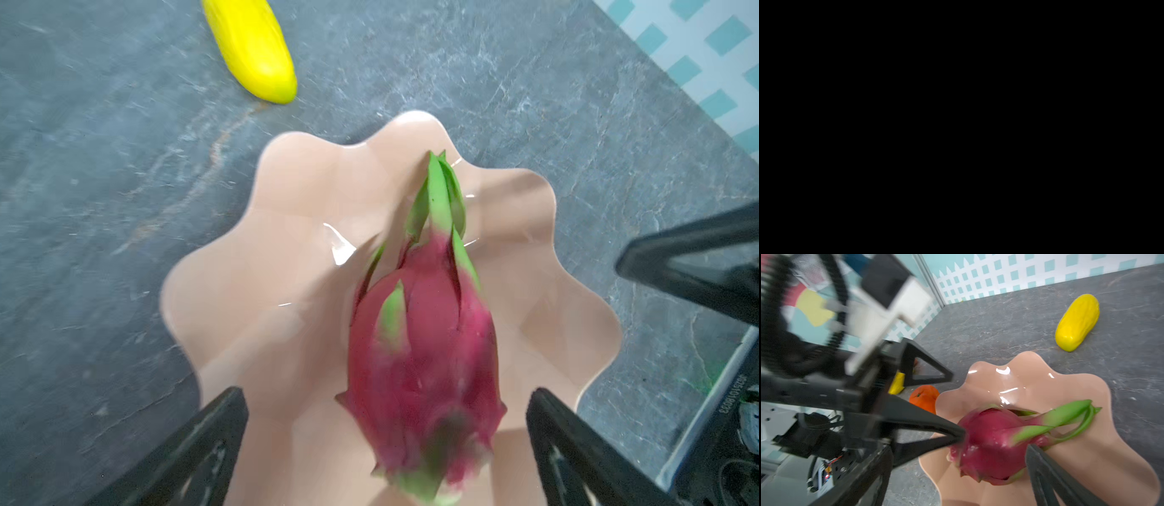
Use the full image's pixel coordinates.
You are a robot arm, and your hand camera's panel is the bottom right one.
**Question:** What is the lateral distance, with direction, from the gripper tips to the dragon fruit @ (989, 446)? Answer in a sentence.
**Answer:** Measured left/right from the fingertips, the dragon fruit @ (989, 446) sits 3.6 centimetres to the right.

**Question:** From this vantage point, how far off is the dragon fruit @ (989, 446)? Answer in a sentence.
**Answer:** The dragon fruit @ (989, 446) lies at roughly 15.8 centimetres from the camera.

